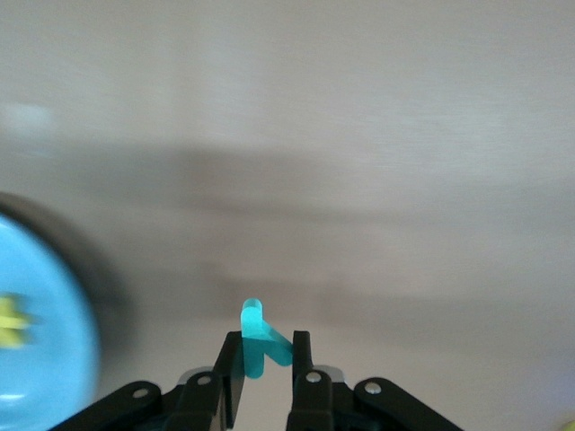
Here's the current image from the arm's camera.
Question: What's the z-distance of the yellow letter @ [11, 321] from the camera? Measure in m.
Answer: Roughly 0.224 meters

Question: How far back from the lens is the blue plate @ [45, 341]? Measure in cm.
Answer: Roughly 23.1 centimeters

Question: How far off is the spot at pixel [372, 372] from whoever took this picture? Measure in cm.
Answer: Roughly 23.6 centimeters

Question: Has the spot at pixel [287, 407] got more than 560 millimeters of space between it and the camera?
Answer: No

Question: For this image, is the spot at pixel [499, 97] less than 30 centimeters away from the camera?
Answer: Yes

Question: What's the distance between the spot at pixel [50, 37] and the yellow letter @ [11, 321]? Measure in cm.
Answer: Roughly 17.8 centimeters

